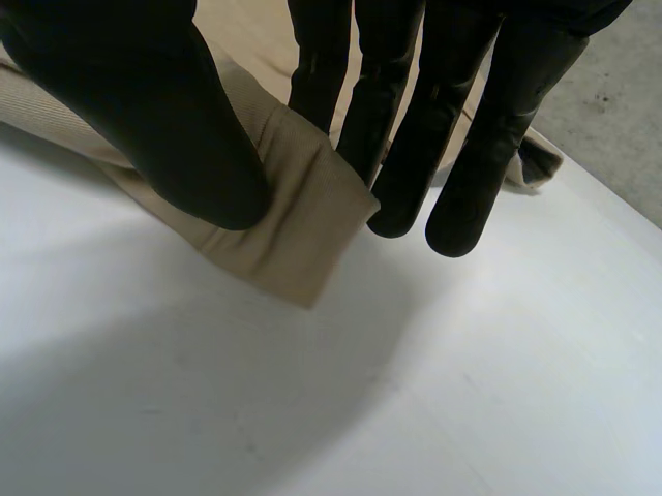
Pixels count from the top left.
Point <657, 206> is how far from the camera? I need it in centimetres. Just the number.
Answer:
51
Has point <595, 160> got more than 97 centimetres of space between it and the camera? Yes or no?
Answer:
no
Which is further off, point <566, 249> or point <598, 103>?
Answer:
point <598, 103>
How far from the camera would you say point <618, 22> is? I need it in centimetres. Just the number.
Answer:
50
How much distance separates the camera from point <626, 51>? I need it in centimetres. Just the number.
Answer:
50
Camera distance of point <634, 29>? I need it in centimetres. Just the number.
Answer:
49
